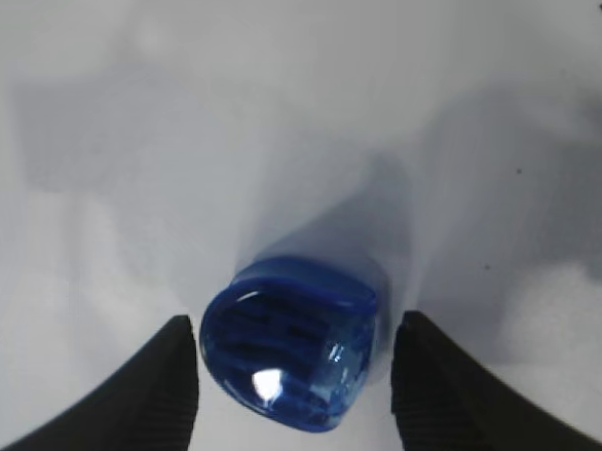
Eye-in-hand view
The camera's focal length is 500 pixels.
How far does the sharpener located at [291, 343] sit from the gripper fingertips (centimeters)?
About 0.6 centimeters.
